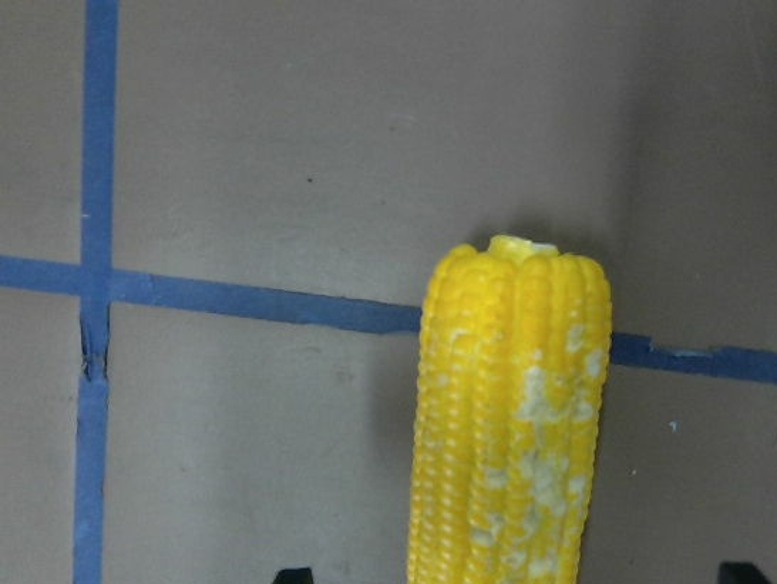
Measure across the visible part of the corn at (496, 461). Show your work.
Real size ≈ 4.8 cm
Edges: (414, 457), (593, 467)
Size in pixels = √((593 - 414)² + (467 - 457)²) = 179 px
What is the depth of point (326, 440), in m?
0.215
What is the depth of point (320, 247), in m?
0.204
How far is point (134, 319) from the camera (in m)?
0.210
